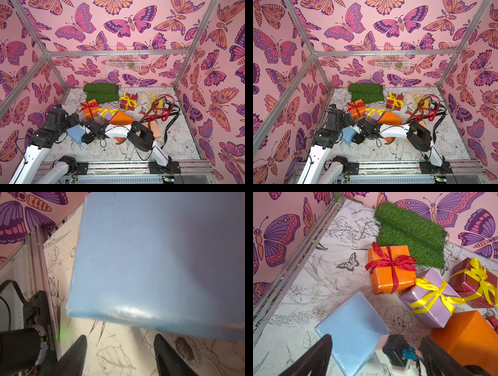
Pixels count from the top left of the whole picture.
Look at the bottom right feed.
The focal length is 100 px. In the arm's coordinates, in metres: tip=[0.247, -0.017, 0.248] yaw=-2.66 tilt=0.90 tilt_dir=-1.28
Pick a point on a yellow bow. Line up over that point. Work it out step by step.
Yellow bow: at (440, 293)
Where the gripper would land: (361, 334)
Error right in the image ~ 0.230 m
Error up in the image ~ 0.101 m
Image right, in the arm's axes = (cos(yaw), sin(yaw)) = (cos(-2.66), sin(-2.66)) = (-0.886, -0.463)
Image up, in the arm's axes = (-sin(yaw), cos(yaw)) = (0.463, -0.886)
Move = error right * image right + error up * image up = 0.230 * (-0.886, -0.463) + 0.101 * (0.463, -0.886) = (-0.157, -0.196) m
New position = tip + move = (0.247, -0.017) + (-0.157, -0.196) = (0.090, -0.213) m
Distance to move = sqrt((-0.157)**2 + (-0.196)**2) = 0.251 m
Lined up before moving (within 0.02 m)? 0.251 >= 0.02, so no
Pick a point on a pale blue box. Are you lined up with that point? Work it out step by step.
Pale blue box: at (353, 327)
Where the gripper would land: (361, 334)
Error right in the image ~ -0.021 m
Error up in the image ~ 0.014 m
Image right, in the arm's axes = (cos(yaw), sin(yaw)) = (cos(-2.66), sin(-2.66)) = (-0.886, -0.463)
Image up, in the arm's axes = (-sin(yaw), cos(yaw)) = (0.463, -0.886)
Move = error right * image right + error up * image up = -0.021 * (-0.886, -0.463) + 0.014 * (0.463, -0.886) = (0.025, -0.003) m
New position = tip + move = (0.247, -0.017) + (0.025, -0.003) = (0.272, -0.020) m
Distance to move = sqrt(0.025**2 + (-0.003)**2) = 0.025 m
Lined up (within 0.02 m)? 0.025 >= 0.02, so no
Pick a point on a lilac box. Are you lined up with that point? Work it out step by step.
Lilac box: at (430, 312)
Where the gripper would land: (361, 334)
Error right in the image ~ 0.194 m
Error up in the image ~ 0.050 m
Image right, in the arm's axes = (cos(yaw), sin(yaw)) = (cos(-2.66), sin(-2.66)) = (-0.886, -0.463)
Image up, in the arm's axes = (-sin(yaw), cos(yaw)) = (0.463, -0.886)
Move = error right * image right + error up * image up = 0.194 * (-0.886, -0.463) + 0.050 * (0.463, -0.886) = (-0.149, -0.134) m
New position = tip + move = (0.247, -0.017) + (-0.149, -0.134) = (0.098, -0.151) m
Distance to move = sqrt((-0.149)**2 + (-0.134)**2) = 0.200 m
Lined up (within 0.02 m)? 0.200 >= 0.02, so no
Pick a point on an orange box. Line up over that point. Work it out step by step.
Orange box: at (388, 281)
Where the gripper would land: (361, 334)
Error right in the image ~ 0.068 m
Error up in the image ~ 0.130 m
Image right, in the arm's axes = (cos(yaw), sin(yaw)) = (cos(-2.66), sin(-2.66)) = (-0.886, -0.463)
Image up, in the arm's axes = (-sin(yaw), cos(yaw)) = (0.463, -0.886)
Move = error right * image right + error up * image up = 0.068 * (-0.886, -0.463) + 0.130 * (0.463, -0.886) = (0.000, -0.147) m
New position = tip + move = (0.247, -0.017) + (0.000, -0.147) = (0.247, -0.164) m
Distance to move = sqrt(0.000**2 + (-0.147)**2) = 0.147 m
Lined up before moving (within 0.02 m)? 0.147 >= 0.02, so no
